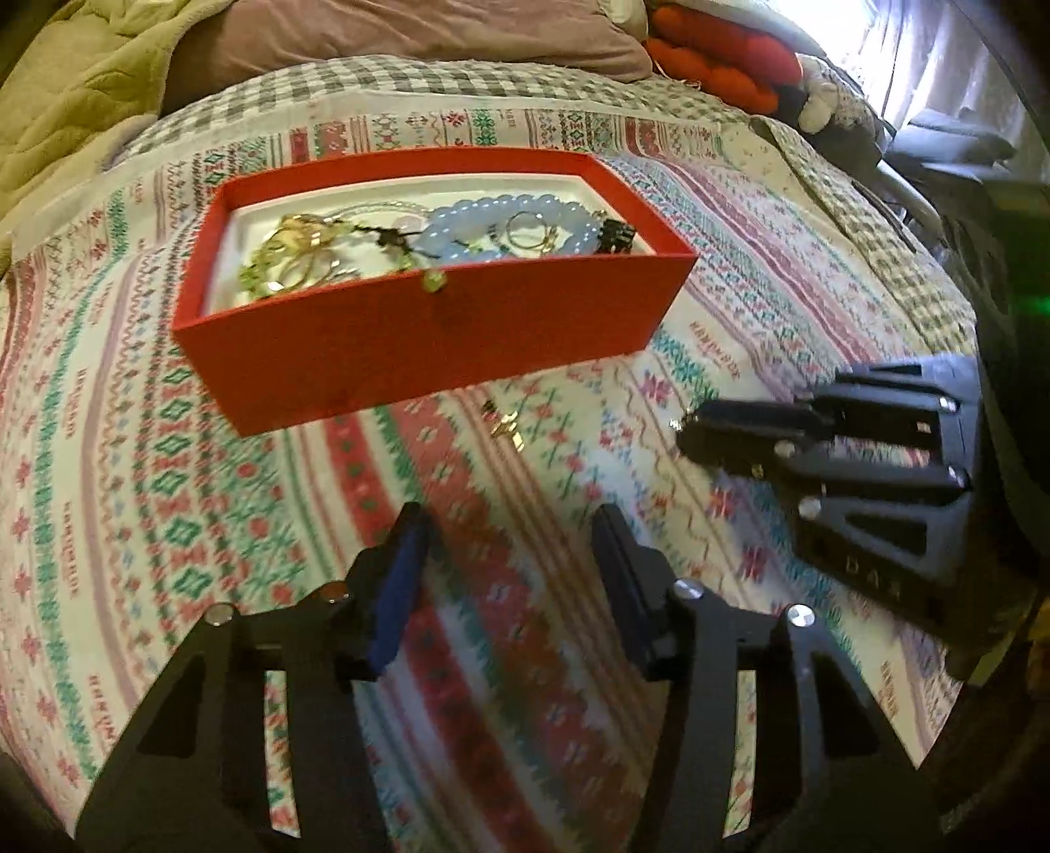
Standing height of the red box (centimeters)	5.1
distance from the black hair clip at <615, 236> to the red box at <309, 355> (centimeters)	11.9
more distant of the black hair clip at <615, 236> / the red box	black hair clip
